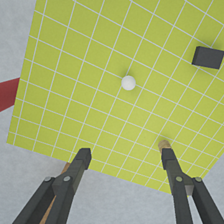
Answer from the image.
The block seen at (208, 57) is how far from the camera? No need to be exact. Reply in plain English. About 34 centimetres.
In the actual world, the cylinder seen at (163, 145) is how far from the block seen at (208, 57)? No need to be exact. Reply in plain English. That's roughly 26 centimetres.
Find the distance between the ball seen at (128, 82) and the camera. No need to be exact. Reply in plain English. It's roughly 37 centimetres from the lens.
